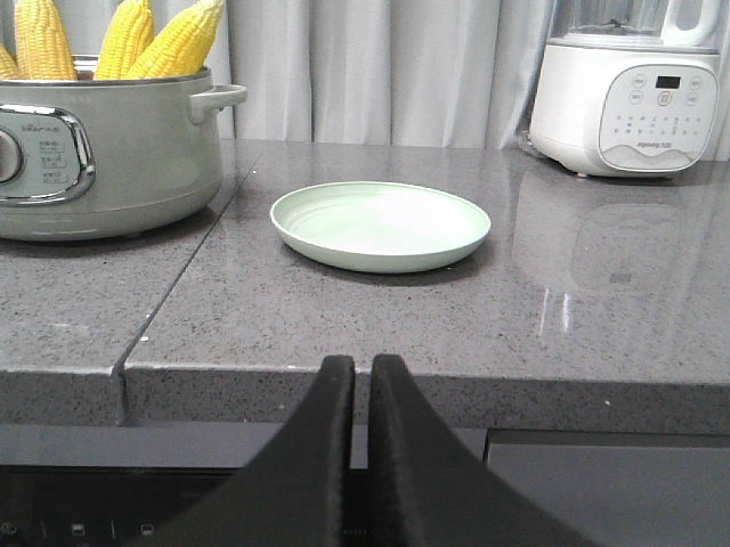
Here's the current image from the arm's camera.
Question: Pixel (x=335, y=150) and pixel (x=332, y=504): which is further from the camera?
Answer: pixel (x=335, y=150)

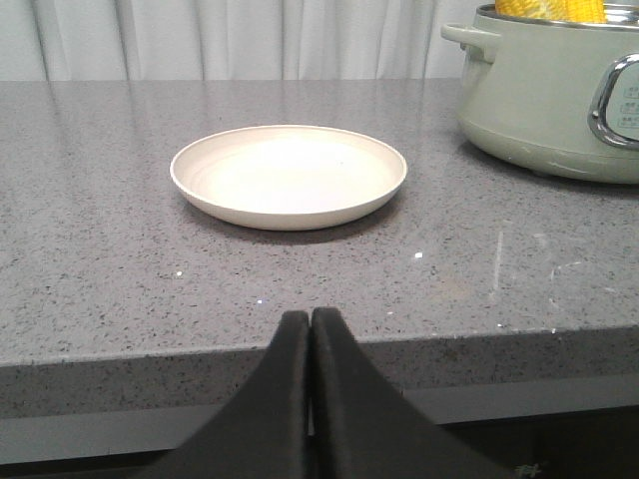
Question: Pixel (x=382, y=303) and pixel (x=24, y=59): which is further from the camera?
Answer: pixel (x=24, y=59)

